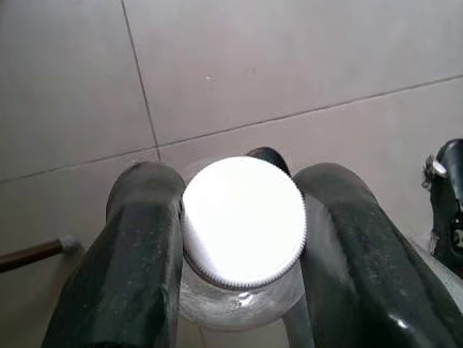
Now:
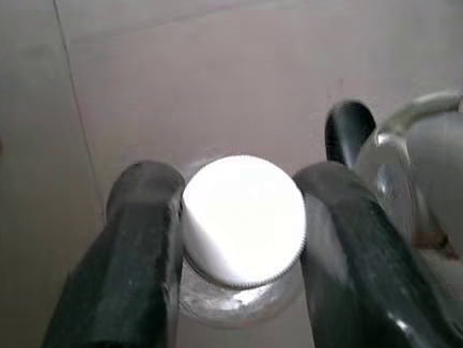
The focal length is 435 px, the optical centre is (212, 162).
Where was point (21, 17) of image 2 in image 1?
[111, 120]
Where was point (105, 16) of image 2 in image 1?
[201, 117]
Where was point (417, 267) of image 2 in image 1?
on the gripper
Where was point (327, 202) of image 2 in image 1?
on the gripper
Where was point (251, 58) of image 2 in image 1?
[349, 153]
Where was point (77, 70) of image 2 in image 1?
hidden
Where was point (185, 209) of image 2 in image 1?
moved
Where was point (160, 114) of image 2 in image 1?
hidden
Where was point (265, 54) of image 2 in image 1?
[362, 149]
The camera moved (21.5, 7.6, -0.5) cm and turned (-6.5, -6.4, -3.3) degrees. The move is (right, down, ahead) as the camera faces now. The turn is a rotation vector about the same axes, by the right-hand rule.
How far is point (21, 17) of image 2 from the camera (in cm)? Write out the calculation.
Same point in image 1: (111, 120)
Lens distortion: small
Without the rotation = (111, 120) rotated by (6.5, 6.4, 3.3) degrees = (164, 66)
Parallax in x = 164 − 21 = 143 px
Pixels from centre = 164 − 212 = -48 px
Depth = (focal length × move right − pixels from centre × move ahead) / parallax = (435 × 21.5 − (-48) × (-0.5)) / 143 = (9352.5 − 24) / 143 = 9328.5 / 143 = 65.2 cm
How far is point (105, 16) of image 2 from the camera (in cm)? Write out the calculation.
Same point in image 1: (201, 117)
Lens distortion: small
Without the rotation = (201, 117) rotated by (6.5, 6.4, 3.3) degrees = (254, 67)
Parallax in x = 254 − 105 = 149 px
Pixels from centre = 254 − 212 = 42 px
Depth = (focal length × move right − pixels from centre × move ahead) / parallax = (435 × 21.5 − 42 × (-0.5)) / 149 = (9352.5 − (-21)) / 149 = 9373.5 / 149 = 62.9 cm
